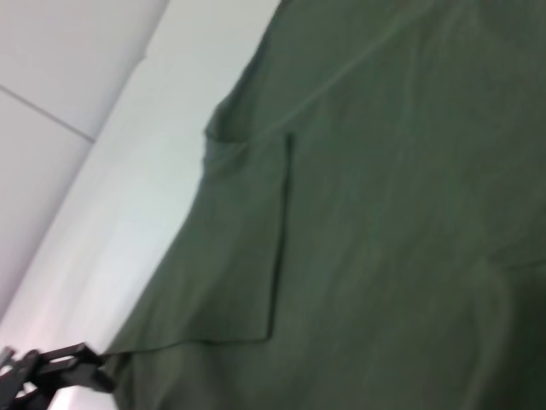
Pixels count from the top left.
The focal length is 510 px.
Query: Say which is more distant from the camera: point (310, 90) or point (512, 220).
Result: point (310, 90)
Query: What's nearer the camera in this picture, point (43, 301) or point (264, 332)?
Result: point (264, 332)
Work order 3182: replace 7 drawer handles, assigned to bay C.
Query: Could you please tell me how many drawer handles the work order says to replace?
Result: The work order says to replace 7 drawer handles.
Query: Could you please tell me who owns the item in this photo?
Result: Can't tell from the photo.
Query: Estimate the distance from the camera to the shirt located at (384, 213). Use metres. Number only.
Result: 0.351
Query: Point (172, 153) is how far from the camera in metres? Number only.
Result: 0.636
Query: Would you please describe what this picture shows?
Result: A slightly blurry close-up shows a dark green piece of fabric with seams and what looks like a pocket, lying on a white surface, with part of a black gripper at the lower left edge.
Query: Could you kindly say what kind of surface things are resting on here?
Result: They are resting on a plain, smooth white surface.
